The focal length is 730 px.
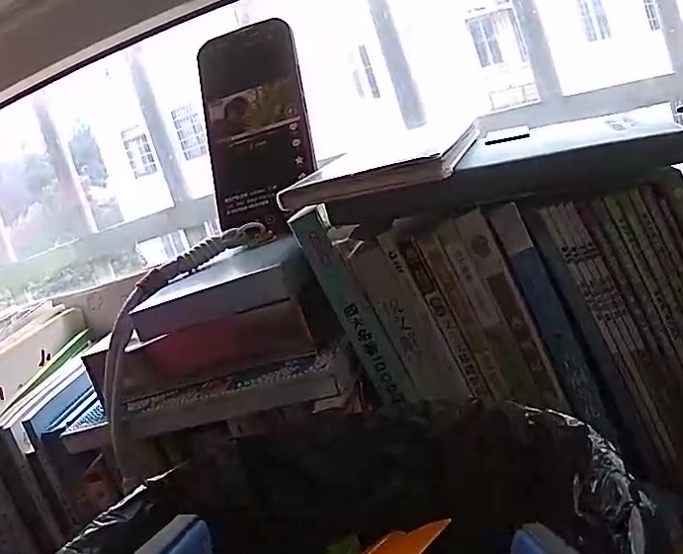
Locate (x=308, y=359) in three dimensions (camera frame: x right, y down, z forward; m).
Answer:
(-0.019, 0.048, 0.426)

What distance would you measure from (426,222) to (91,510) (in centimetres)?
29.3

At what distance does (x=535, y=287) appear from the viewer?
41.4 centimetres

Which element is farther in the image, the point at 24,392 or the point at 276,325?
the point at 24,392

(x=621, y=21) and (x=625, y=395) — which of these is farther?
(x=621, y=21)

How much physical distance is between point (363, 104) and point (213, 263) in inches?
7.93

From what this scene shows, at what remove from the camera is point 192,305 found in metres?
0.416

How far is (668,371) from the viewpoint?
411 mm

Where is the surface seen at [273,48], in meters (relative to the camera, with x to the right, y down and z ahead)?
(-0.051, -0.171, 0.533)

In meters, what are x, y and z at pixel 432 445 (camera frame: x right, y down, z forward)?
(0.042, 0.078, 0.335)

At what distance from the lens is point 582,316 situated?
1.358 ft

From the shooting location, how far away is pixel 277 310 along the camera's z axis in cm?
42.6

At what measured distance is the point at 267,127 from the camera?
1.737 ft

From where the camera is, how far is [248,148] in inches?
20.98

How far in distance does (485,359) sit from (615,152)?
14.3cm

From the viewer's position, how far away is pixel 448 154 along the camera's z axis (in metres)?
0.391

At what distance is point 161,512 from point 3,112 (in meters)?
0.518

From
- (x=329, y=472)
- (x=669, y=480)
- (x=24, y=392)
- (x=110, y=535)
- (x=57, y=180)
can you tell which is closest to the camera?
(x=110, y=535)

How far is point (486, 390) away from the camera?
0.435 m

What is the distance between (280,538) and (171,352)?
140mm

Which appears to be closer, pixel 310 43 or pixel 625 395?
pixel 625 395

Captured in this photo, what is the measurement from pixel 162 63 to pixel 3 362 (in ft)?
0.975

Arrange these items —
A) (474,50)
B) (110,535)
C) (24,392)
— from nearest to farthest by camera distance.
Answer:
1. (110,535)
2. (24,392)
3. (474,50)
